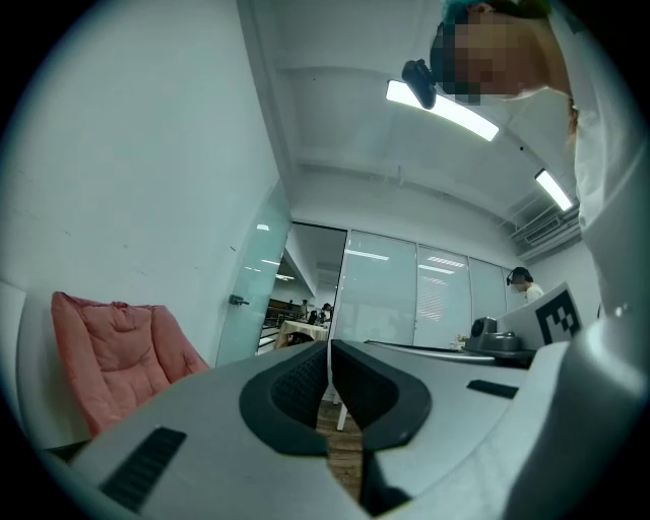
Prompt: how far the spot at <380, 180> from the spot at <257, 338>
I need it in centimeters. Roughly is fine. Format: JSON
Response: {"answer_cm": 310}

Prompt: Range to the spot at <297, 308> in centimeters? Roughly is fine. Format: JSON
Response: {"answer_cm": 391}

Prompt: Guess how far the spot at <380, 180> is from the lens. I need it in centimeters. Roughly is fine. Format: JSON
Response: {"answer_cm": 243}

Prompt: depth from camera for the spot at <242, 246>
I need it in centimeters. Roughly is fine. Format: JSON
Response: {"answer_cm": 129}

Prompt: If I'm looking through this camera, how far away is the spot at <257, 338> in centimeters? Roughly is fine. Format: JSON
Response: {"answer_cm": 168}

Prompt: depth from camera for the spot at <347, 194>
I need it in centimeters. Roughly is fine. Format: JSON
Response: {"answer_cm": 243}

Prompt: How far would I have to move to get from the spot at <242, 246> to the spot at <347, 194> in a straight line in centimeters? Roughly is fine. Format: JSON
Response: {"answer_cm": 189}

